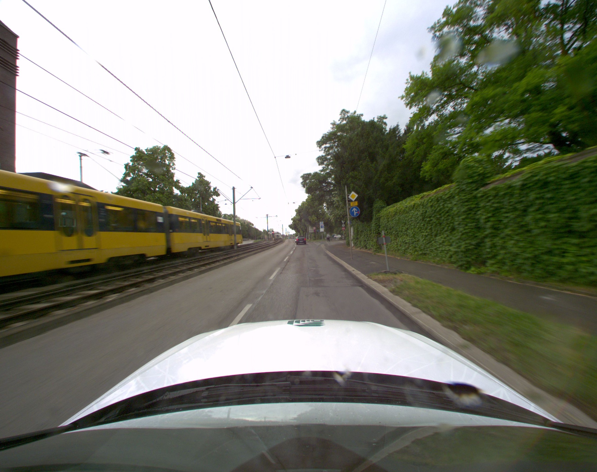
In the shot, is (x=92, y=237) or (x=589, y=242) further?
(x=92, y=237)

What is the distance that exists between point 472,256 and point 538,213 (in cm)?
208

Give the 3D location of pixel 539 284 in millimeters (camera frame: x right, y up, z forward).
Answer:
(5255, -1103, 4967)

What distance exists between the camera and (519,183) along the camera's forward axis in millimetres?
5485

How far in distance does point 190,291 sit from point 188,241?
1095 centimetres

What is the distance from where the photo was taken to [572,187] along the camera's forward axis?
4490 millimetres

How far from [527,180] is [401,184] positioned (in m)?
11.7

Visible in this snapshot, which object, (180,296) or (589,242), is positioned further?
(180,296)

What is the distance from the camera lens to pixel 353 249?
788 inches

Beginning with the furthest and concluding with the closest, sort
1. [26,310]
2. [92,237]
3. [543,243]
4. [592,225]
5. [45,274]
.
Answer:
[92,237]
[45,274]
[26,310]
[543,243]
[592,225]

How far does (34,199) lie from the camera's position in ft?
28.6

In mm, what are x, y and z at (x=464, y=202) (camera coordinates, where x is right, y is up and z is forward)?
(5234, 1030, 7202)

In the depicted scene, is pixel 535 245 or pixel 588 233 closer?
pixel 588 233

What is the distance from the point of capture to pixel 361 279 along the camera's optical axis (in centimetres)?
765

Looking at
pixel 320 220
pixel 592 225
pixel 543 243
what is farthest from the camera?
pixel 320 220

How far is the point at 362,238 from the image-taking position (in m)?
18.7

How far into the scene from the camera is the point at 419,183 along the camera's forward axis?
16.6 meters

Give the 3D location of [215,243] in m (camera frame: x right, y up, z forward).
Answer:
(-8.40, -0.87, 21.61)

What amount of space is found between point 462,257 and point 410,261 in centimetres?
309

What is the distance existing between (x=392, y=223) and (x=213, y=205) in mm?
47003

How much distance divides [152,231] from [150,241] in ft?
5.31

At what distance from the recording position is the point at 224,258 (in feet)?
57.1

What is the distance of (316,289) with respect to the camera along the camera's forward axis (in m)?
6.45
